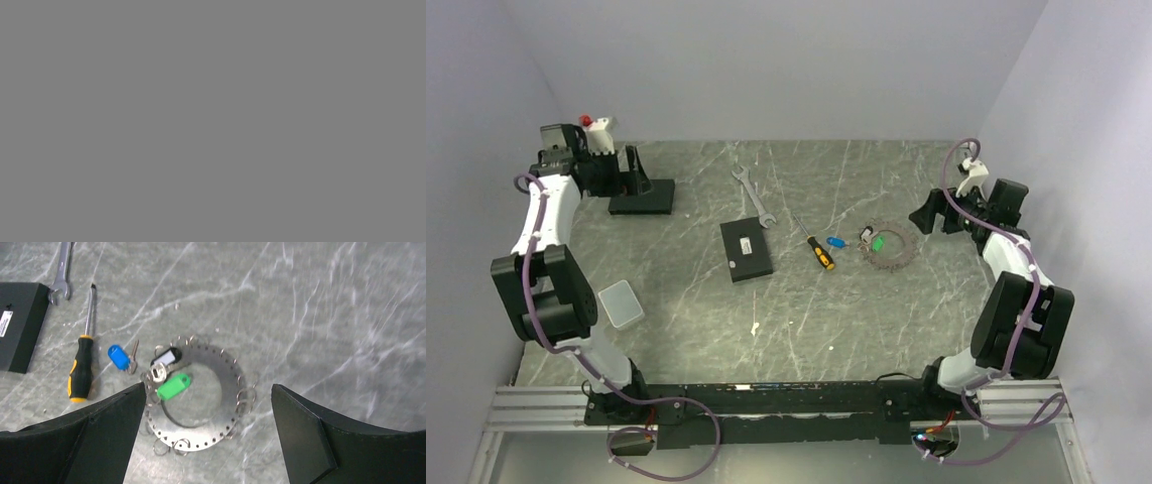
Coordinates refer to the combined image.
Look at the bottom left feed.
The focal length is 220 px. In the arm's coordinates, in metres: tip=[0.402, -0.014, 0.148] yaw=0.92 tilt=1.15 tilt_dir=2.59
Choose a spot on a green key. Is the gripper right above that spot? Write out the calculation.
Green key: pixel (173, 386)
Going straight down, the gripper lands at: (236, 404)
Gap right in the image ≈ -0.084 m
Gap up in the image ≈ 0.024 m
Image right, in the arm's axes = (cos(yaw), sin(yaw)) = (cos(0.92), sin(0.92)) = (0.606, 0.796)
Image up, in the arm's axes = (-sin(yaw), cos(yaw)) = (-0.796, 0.606)
Move = gap right · image right + gap up · image up = -0.084 · (0.606, 0.796) + 0.024 · (-0.796, 0.606) = (-0.070, -0.052) m
Target = tip + move = (0.402, -0.014) + (-0.070, -0.052) = (0.332, -0.066) m
Length of the move = √((-0.070)² + (-0.052)²) = 0.087 m
Lined up (within 0.02 m)? 0.087 ≥ 0.02, so no
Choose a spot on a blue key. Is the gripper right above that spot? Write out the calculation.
Blue key: pixel (119, 357)
Going straight down, the gripper lands at: (236, 404)
Gap right in the image ≈ -0.175 m
Gap up in the image ≈ 0.072 m
Image right, in the arm's axes = (cos(yaw), sin(yaw)) = (cos(0.92), sin(0.92)) = (0.606, 0.796)
Image up, in the arm's axes = (-sin(yaw), cos(yaw)) = (-0.796, 0.606)
Move = gap right · image right + gap up · image up = -0.175 · (0.606, 0.796) + 0.072 · (-0.796, 0.606) = (-0.163, -0.096) m
Target = tip + move = (0.402, -0.014) + (-0.163, -0.096) = (0.239, -0.110) m
Length of the move = √((-0.163)² + (-0.096)²) = 0.189 m
Lined up (within 0.02 m)? 0.189 ≥ 0.02, so no
